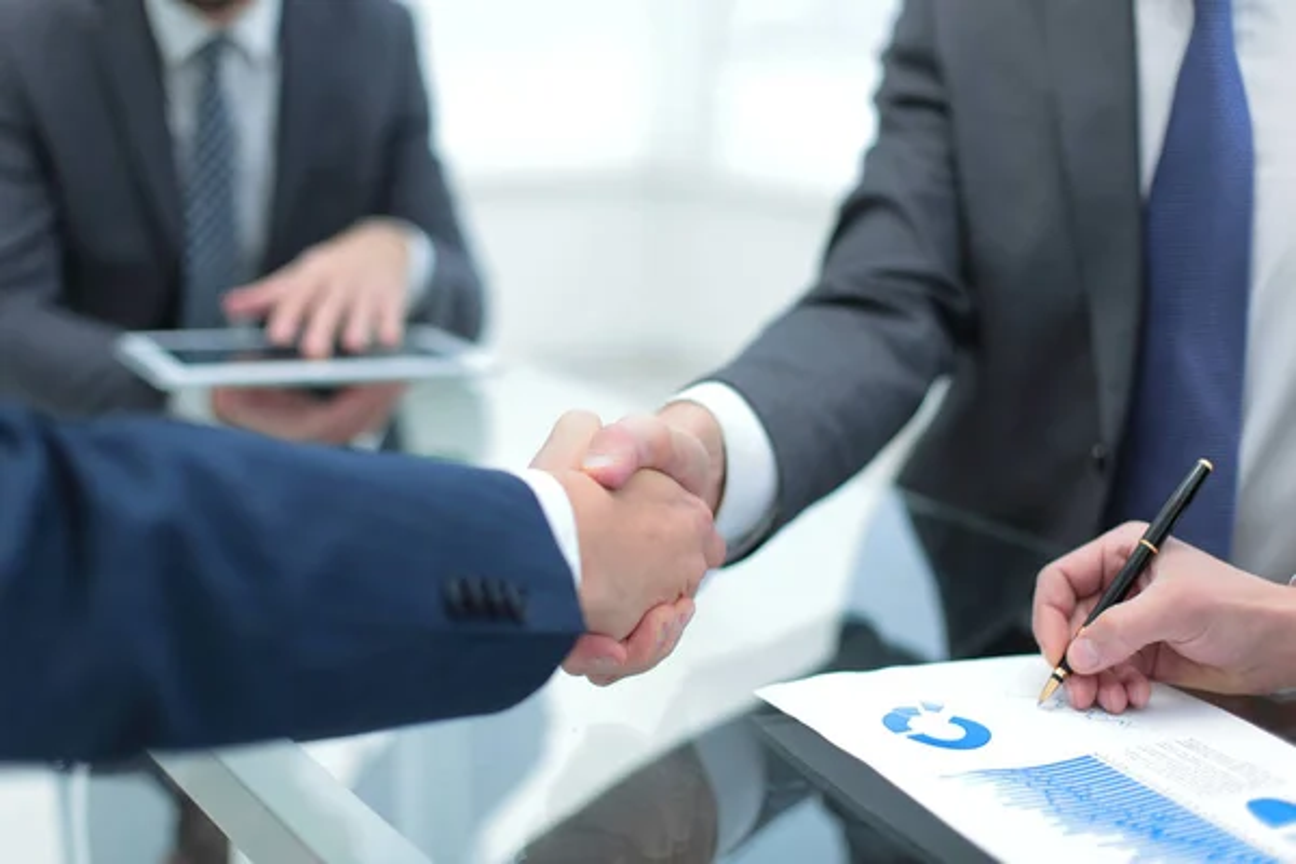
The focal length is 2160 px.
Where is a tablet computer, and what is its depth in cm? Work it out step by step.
Pixel: (286, 361)
Edge pixels: (117, 353), (489, 361)
Apparent span = √((489 − 117)² + (361 − 353)²) = 372 px
Physical span ≈ 24.5 cm
Distance = focal length × physical span ÷ apparent span = 2160 × 24.5 ÷ 372 = 142.3 cm
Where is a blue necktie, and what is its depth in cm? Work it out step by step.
Pixel: (210, 201)
Edge pixels: (206, 327), (214, 39)
Apparent span = √((214 − 206)² + (327 − 39)²) = 288 px
Physical span ≈ 21.8 cm
Distance = focal length × physical span ÷ apparent span = 2160 × 21.8 ÷ 288 = 163.5 cm
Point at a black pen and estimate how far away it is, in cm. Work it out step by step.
Pixel: (1137, 562)
Edge pixels: (1040, 703), (1206, 461)
Apparent span = √((1206 − 1040)² + (703 − 461)²) = 293 px
Physical span ≈ 12.6 cm
Distance = focal length × physical span ÷ apparent span = 2160 × 12.6 ÷ 293 = 92.9 cm
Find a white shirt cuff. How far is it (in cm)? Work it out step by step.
Pixel: (739, 461)
Edge pixels: (722, 385), (754, 530)
Apparent span = √((754 − 722)² + (530 − 385)²) = 148 px
Physical span ≈ 7.4 cm
Distance = focal length × physical span ÷ apparent span = 2160 × 7.4 ÷ 148 = 108.0 cm
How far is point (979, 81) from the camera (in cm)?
115.6
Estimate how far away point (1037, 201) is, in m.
1.141
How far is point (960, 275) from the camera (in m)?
1.190
